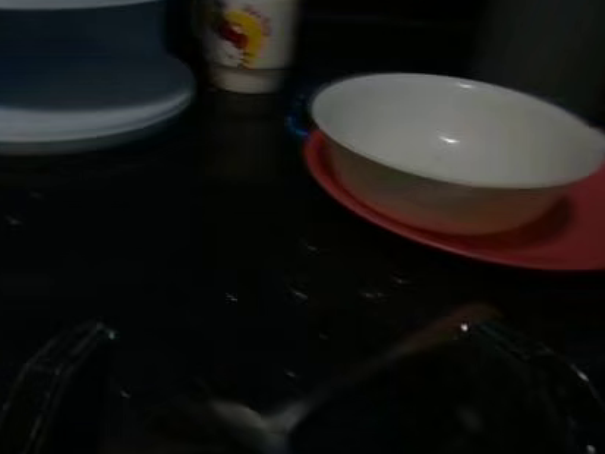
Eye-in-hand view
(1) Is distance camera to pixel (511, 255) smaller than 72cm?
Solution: Yes
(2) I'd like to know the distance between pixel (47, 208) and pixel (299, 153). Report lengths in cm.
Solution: 17.8
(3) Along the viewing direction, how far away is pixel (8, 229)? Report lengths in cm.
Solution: 30.8
